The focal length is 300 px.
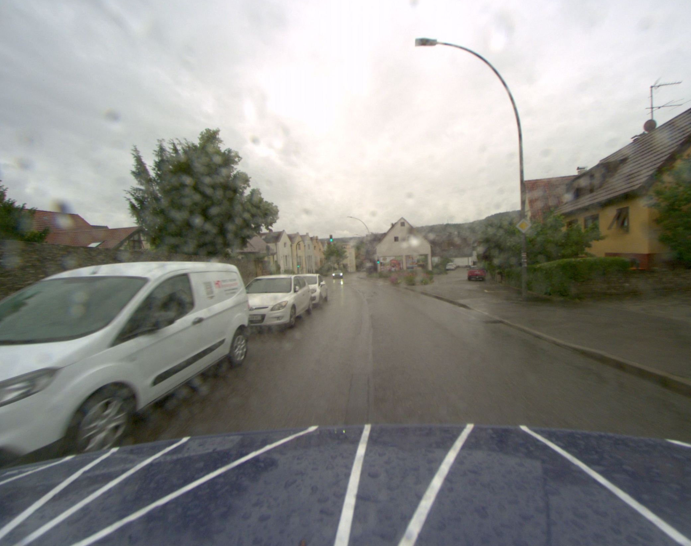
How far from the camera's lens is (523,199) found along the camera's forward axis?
29849mm

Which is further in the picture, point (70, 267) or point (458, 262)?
point (458, 262)

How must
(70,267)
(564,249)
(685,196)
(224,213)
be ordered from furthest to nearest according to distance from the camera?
(224,213) → (564,249) → (685,196) → (70,267)

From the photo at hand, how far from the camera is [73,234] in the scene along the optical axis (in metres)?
31.5

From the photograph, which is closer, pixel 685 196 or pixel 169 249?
pixel 685 196

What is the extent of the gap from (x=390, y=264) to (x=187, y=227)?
38263mm

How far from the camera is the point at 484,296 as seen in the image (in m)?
14.0

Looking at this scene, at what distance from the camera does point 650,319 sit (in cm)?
672

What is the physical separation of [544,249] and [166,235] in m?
16.7

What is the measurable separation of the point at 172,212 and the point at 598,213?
2062 centimetres

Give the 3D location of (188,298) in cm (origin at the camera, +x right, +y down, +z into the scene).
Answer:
(-201, 34, 411)

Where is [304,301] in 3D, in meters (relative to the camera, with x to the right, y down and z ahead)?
(-1.30, 0.96, 10.20)

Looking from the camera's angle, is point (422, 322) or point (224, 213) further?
point (224, 213)

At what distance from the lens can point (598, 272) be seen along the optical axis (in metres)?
9.53

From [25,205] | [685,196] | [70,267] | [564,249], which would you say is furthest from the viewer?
[25,205]

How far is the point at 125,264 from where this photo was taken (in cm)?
846

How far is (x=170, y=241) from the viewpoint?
13.9 m

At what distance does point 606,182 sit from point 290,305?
17.4 meters

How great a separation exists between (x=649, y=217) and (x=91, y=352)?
639 inches

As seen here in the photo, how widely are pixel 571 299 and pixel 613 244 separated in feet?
21.1

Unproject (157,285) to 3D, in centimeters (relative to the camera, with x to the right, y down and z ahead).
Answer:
(-216, 15, 371)

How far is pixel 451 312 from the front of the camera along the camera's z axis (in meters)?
10.6

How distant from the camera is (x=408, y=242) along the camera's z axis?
49.0m
